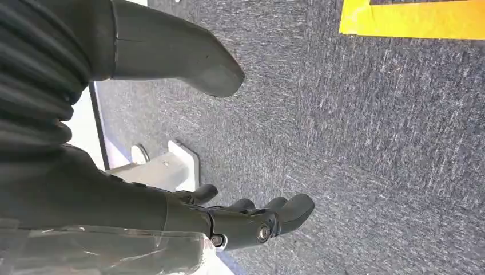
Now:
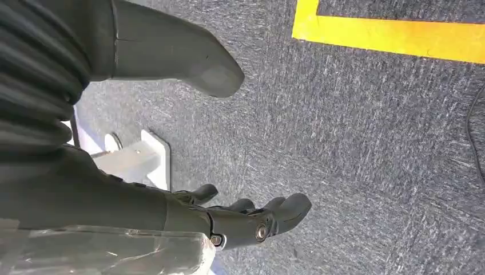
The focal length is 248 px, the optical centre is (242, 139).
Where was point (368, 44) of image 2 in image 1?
[442, 32]
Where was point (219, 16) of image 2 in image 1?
[251, 17]
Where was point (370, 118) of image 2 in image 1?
[446, 120]
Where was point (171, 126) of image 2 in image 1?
[199, 136]
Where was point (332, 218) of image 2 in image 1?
[393, 237]
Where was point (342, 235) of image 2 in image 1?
[408, 258]
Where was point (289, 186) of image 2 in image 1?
[337, 200]
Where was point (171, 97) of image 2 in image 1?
[199, 105]
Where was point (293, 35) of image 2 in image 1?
[340, 31]
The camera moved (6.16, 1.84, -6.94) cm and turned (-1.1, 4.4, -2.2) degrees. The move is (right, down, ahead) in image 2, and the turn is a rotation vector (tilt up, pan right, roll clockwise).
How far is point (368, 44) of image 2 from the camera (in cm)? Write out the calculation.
Match in image 1: (442, 32)
Lens distortion: small
Corrected for the turn = (442, 32) rotated by (1.1, -4.4, 2.2) degrees = (417, 40)
Parallax in x = 417 − 368 = 49 px
Pixels from centre = 417 − 242 = 175 px
Depth = (focal length × move right − pixels from centre × move ahead) ÷ parallax = (248 × 6.16 − 175 × (-6.94)) ÷ 49 = (1527.68 − (-1214.5)) ÷ 49 = 2742.18 ÷ 49 = 56.0 cm
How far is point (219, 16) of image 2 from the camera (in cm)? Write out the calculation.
Match in image 1: (251, 17)
Lens distortion: small
Corrected for the turn = (251, 17) rotated by (1.1, -4.4, 2.2) degrees = (237, 11)
Parallax in x = 237 − 219 = 18 px
Pixels from centre = 237 − 242 = -5 px
Depth = (focal length × move right − pixels from centre × move ahead) ÷ parallax = (248 × 6.16 − (-5) × (-6.94)) ÷ 18 = (1527.68 − 34.7) ÷ 18 = 1492.98 ÷ 18 = 82.9 cm
